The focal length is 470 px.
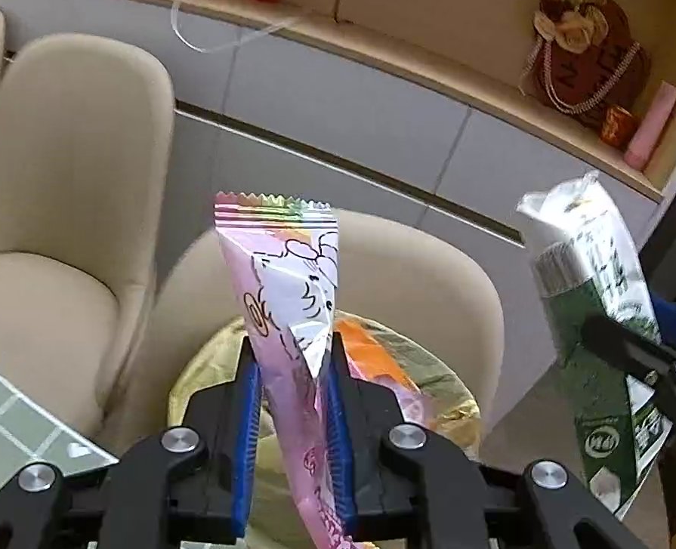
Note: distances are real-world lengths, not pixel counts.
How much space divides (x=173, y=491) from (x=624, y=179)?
0.866 metres

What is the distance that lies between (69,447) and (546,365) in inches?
37.82

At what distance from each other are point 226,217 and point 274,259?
17mm

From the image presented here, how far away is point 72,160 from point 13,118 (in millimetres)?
154

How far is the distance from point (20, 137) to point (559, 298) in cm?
87.3

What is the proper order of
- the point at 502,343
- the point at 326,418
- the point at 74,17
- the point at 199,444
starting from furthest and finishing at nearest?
1. the point at 74,17
2. the point at 502,343
3. the point at 326,418
4. the point at 199,444

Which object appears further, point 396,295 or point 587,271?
point 396,295

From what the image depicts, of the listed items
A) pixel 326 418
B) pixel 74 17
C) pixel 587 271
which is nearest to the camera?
pixel 326 418

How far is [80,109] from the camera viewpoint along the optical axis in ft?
2.193

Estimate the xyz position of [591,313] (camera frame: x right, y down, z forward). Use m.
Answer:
(0.108, 0.018, 0.177)

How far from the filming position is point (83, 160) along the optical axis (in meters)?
0.702

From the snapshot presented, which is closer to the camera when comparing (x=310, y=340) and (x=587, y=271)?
(x=310, y=340)

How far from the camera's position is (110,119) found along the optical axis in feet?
2.211

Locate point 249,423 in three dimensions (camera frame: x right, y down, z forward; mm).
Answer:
(-16, 29, 85)

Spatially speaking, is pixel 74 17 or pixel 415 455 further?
pixel 74 17

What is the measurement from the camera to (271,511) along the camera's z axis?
310mm

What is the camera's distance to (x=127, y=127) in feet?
2.218

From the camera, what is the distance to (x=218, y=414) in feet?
0.284

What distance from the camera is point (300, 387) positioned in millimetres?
107

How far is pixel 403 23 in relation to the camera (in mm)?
901

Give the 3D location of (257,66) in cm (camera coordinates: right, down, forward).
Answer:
(-13.4, -36.0, 74.0)

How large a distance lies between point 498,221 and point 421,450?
0.801 meters

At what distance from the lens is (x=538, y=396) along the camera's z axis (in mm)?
1635
